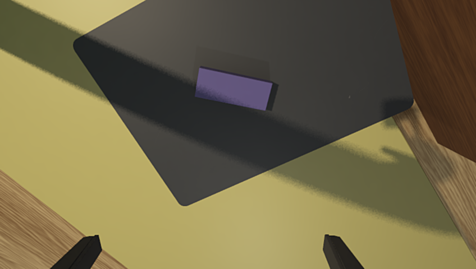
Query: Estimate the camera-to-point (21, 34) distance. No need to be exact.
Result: About 358 mm from the camera.
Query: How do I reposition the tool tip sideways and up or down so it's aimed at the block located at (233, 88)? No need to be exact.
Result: It needs 2 mm to the right and 3 mm up.
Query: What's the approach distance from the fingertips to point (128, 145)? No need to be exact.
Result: I'd say 313 mm.
